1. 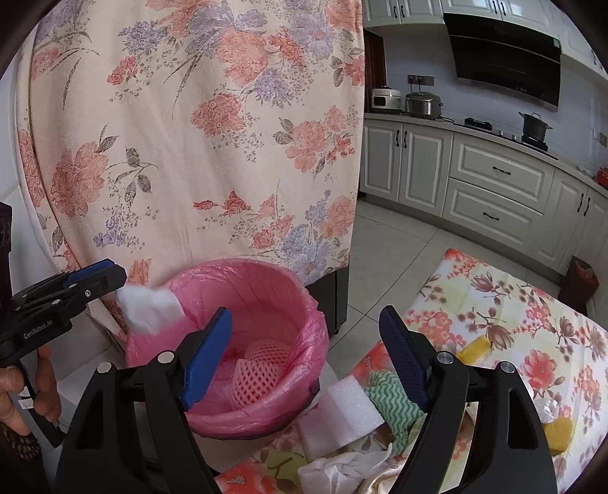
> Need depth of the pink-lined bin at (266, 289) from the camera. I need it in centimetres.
The depth of the pink-lined bin at (266, 289) is 34.0 cm.
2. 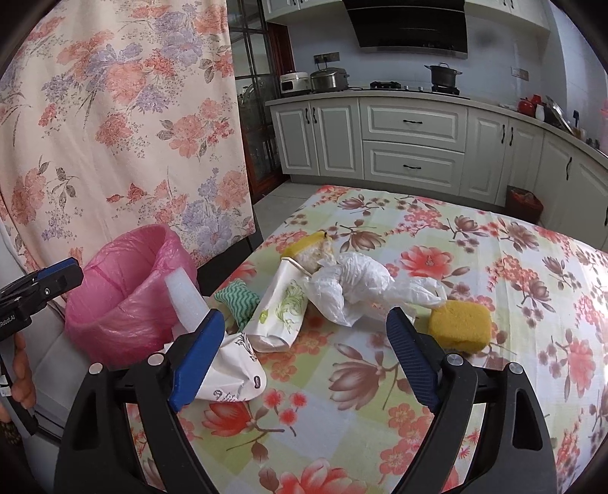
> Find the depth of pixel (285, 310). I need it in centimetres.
From the viewpoint of this photo, pixel (285, 310) is 23.1 cm away.
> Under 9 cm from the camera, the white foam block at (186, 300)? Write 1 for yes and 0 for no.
0
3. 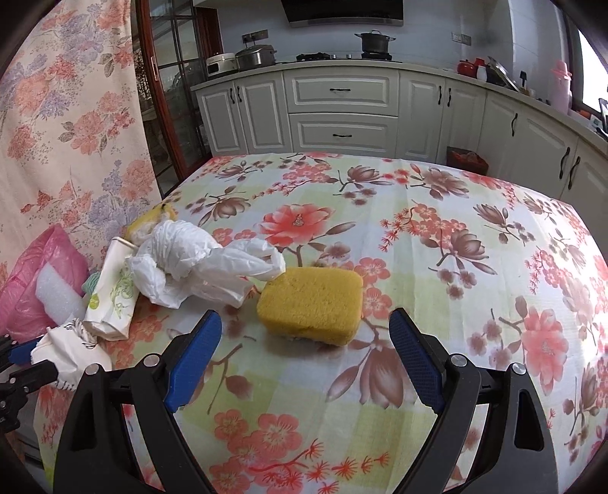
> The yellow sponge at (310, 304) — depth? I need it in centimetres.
The distance between the camera and the yellow sponge at (310, 304) comes out to 14.5 cm.
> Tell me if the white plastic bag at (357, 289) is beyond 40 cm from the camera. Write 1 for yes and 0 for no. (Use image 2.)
0
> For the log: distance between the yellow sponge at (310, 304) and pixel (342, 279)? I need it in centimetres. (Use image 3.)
The actual distance between the yellow sponge at (310, 304) and pixel (342, 279) is close to 2.9 cm.
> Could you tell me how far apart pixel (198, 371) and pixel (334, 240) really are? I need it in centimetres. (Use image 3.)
distance from pixel (198, 371) to pixel (334, 240) is roughly 17.5 cm
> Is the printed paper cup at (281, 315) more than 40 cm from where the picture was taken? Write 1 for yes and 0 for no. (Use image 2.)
0
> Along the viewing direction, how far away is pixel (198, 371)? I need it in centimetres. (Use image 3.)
The depth of pixel (198, 371) is 8.0 cm.
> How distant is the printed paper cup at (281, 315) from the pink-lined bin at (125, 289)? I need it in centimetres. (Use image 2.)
The direct distance between the pink-lined bin at (125, 289) and the printed paper cup at (281, 315) works out to 37.8 cm.
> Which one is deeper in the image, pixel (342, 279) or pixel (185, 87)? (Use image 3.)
Of pixel (185, 87) and pixel (342, 279), the one sitting further away is pixel (185, 87).
